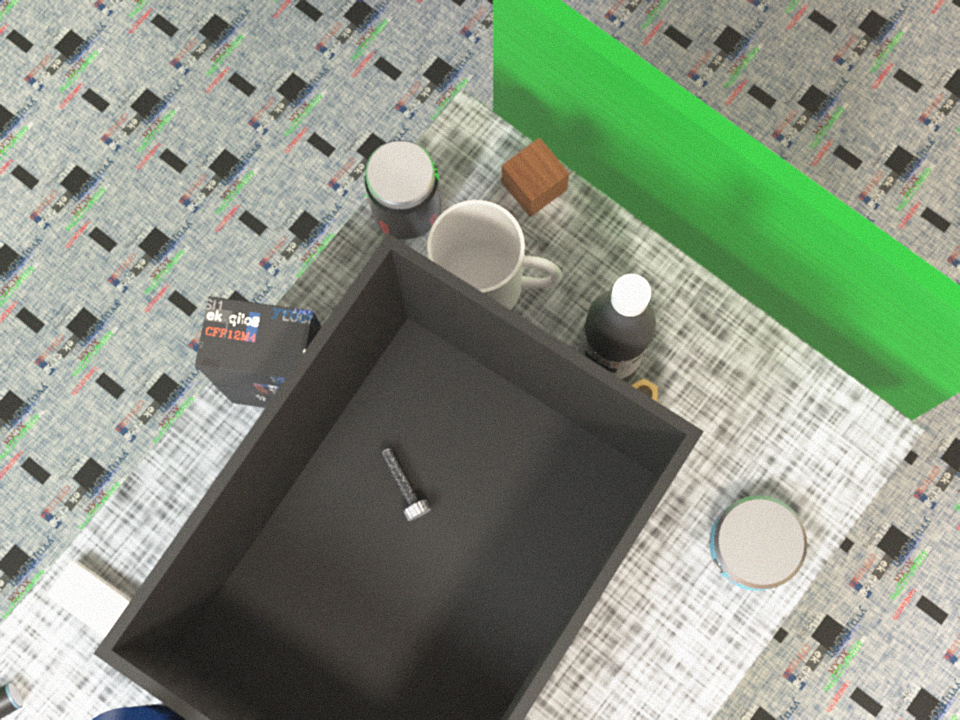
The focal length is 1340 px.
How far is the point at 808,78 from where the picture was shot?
2.359m

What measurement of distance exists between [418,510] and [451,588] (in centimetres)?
7.9

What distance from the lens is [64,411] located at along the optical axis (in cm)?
223.8

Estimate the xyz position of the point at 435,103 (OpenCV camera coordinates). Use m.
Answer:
(-0.078, -0.452, 2.356)

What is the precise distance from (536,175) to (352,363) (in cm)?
26.1

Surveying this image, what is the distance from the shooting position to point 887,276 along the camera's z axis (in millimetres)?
1208

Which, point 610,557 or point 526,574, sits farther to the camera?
point 526,574

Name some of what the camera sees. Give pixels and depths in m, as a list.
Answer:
- can (758, 543): 1.212 m
- jar (403, 189): 1.224 m

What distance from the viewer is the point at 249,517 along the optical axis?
117.7 cm

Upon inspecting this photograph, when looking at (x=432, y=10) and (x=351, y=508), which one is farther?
(x=432, y=10)

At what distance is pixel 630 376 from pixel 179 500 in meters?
0.441

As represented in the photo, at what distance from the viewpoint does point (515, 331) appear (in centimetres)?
108.3

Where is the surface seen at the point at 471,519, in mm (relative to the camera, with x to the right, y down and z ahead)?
(-8, 149, 1252)

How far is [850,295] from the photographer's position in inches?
51.08

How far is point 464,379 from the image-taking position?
1282 millimetres

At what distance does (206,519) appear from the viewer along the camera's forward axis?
104.9cm

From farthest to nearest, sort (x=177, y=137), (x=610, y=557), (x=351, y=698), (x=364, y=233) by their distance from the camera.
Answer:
(x=177, y=137) → (x=364, y=233) → (x=351, y=698) → (x=610, y=557)

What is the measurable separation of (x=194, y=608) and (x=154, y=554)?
91mm
